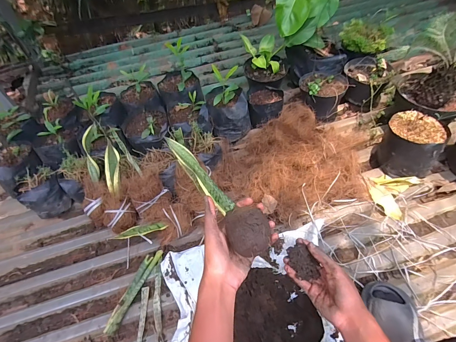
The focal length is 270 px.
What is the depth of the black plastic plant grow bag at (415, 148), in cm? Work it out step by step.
Edges: (427, 114), (392, 177)
Actual span ≈ 22.2 cm
Span in the image = √((427 - 392)² + (177 - 114)²) = 72 px
Distance = focal length · actual span / span in the image = 270 · 22.2 / 72 = 83.2 cm
